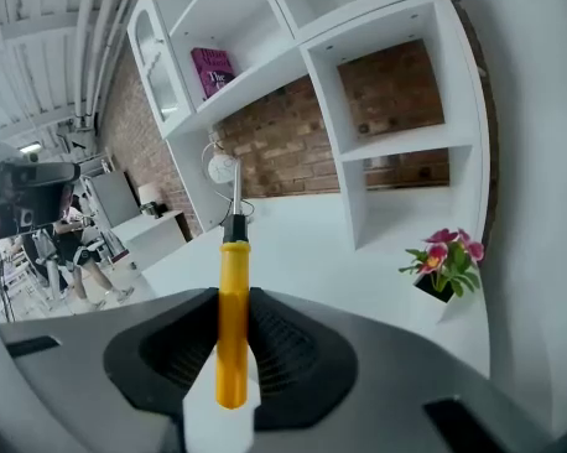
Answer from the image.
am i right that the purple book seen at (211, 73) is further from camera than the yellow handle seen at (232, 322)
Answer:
Yep.
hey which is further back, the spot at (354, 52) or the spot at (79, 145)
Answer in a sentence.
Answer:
The spot at (79, 145) lies farther out.
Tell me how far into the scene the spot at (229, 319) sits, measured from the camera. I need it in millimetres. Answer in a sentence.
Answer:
The camera is 104 mm from the spot at (229, 319).
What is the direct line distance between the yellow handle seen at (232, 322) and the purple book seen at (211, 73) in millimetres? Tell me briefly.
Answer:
Looks like 782 mm.
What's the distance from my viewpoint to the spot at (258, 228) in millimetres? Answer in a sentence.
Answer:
That's 800 mm.
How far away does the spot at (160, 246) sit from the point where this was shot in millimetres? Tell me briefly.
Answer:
Approximately 1540 mm.
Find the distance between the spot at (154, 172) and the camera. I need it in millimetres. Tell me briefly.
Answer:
Estimated at 1620 mm.
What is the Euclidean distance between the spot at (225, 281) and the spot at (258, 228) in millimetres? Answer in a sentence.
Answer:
I'd say 696 mm.
